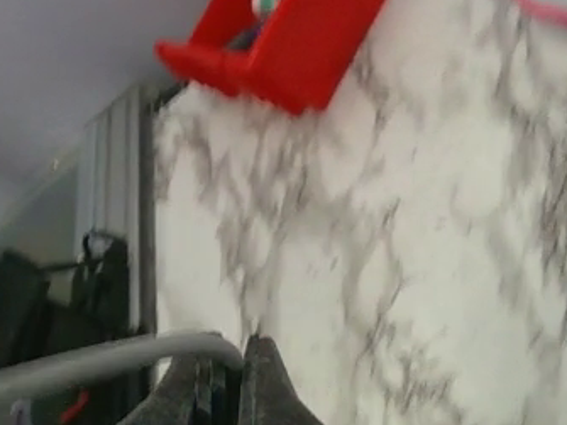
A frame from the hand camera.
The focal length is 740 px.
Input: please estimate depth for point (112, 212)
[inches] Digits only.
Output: 26.4
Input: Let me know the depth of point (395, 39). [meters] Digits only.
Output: 0.509
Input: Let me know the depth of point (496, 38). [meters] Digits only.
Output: 0.447
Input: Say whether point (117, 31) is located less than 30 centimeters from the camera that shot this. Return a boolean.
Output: False
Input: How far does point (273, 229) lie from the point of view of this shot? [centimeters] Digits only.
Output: 51.3
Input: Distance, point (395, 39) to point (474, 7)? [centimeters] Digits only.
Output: 5.9
